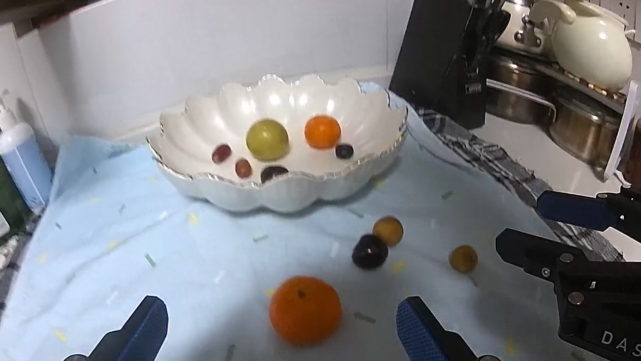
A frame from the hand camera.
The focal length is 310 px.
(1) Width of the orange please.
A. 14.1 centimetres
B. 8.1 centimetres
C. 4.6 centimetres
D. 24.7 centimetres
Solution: C. 4.6 centimetres
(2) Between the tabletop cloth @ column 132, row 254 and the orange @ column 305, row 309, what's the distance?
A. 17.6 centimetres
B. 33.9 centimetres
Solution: A. 17.6 centimetres
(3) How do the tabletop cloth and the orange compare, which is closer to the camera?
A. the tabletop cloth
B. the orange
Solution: B. the orange
